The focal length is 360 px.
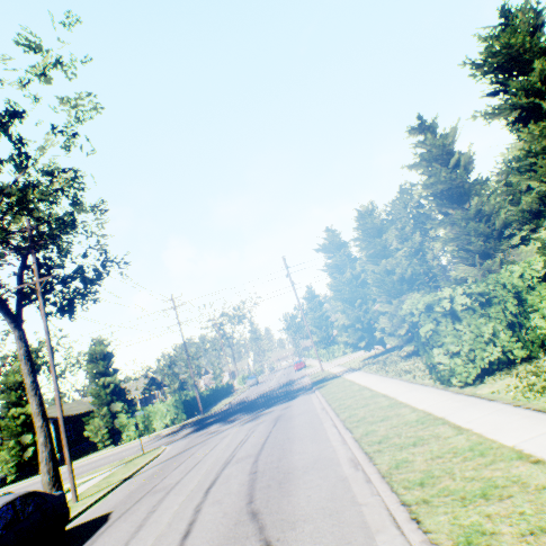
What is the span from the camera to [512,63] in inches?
387

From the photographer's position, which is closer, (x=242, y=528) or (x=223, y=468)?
(x=242, y=528)

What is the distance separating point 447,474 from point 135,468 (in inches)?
621

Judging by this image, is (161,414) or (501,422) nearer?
(501,422)

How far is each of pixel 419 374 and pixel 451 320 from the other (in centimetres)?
532

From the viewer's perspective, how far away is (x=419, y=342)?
1160cm

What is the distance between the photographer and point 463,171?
17.4 meters

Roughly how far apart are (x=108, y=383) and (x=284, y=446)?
100 ft

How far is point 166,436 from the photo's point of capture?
28.5 m

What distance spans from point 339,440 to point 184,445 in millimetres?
12956

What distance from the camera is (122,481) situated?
15365mm

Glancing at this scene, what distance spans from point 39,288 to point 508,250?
2115cm

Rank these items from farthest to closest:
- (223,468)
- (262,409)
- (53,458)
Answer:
(262,409)
(53,458)
(223,468)

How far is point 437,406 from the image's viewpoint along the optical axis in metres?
8.93

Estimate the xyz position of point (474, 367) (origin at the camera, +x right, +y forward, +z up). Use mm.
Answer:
(5921, 10276, -2757)

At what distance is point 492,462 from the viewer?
16.9ft

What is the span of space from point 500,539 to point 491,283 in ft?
29.5

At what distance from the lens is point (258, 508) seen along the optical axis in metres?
7.12

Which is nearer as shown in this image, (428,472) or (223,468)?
(428,472)

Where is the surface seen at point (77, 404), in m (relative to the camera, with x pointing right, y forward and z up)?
(-25.53, 49.82, -17.28)

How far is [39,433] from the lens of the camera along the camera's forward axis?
1848cm

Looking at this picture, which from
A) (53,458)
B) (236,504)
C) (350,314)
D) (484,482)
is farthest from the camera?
(350,314)

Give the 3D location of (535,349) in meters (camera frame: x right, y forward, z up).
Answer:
(7.61, 10.04, -2.21)
